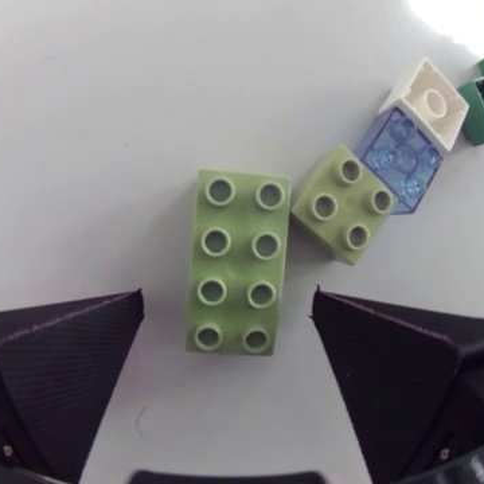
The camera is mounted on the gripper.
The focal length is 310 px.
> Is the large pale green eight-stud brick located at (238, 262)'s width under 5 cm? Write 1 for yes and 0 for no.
1
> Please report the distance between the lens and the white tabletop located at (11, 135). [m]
~0.116 m
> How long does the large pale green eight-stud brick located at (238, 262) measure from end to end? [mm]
~61 mm
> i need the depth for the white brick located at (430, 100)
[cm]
~10.2 cm
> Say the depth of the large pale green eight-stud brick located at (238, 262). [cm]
~9.7 cm
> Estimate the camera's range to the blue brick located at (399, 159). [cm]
~10.1 cm
